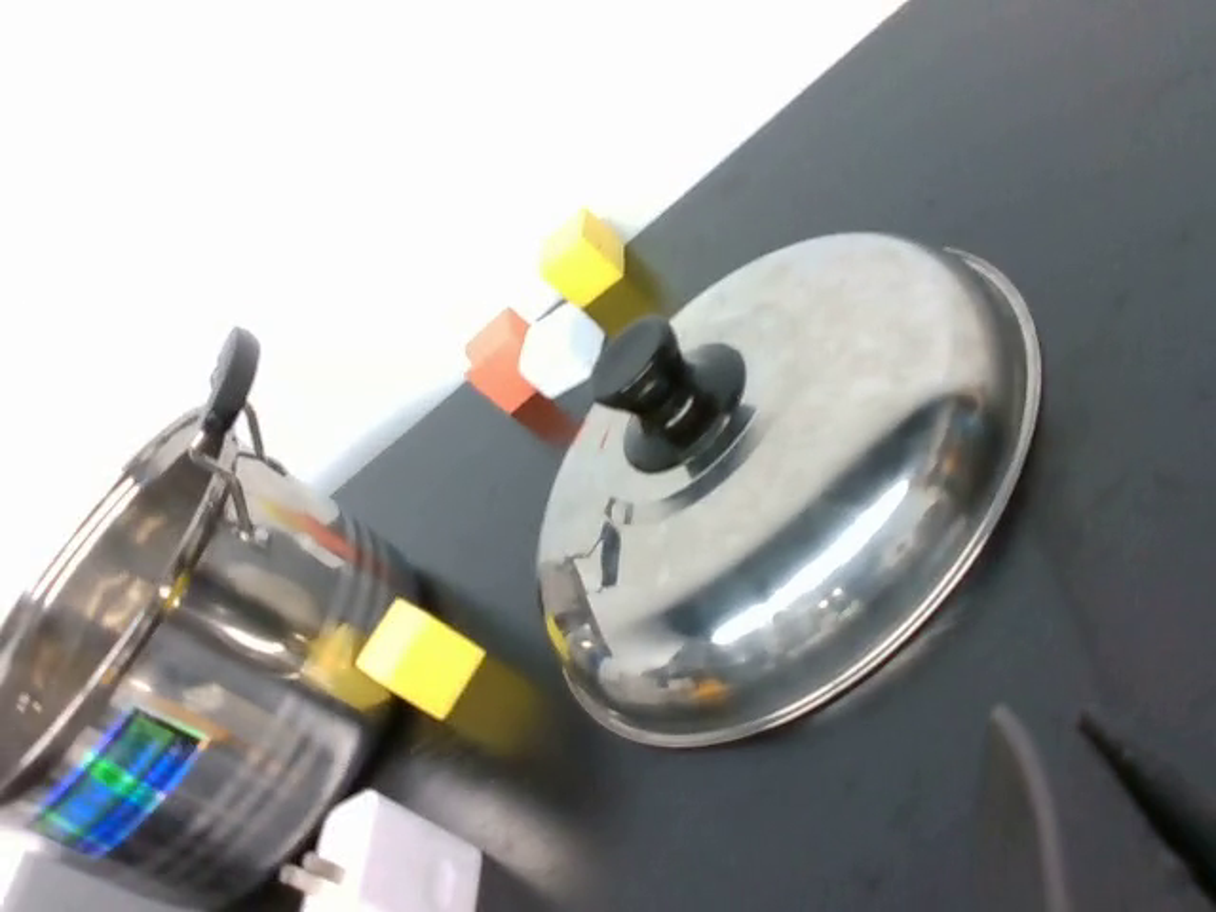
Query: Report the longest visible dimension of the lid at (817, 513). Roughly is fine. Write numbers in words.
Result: Eight inches
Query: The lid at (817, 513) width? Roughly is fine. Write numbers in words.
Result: Five inches
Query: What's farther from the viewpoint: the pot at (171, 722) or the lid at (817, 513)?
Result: The pot
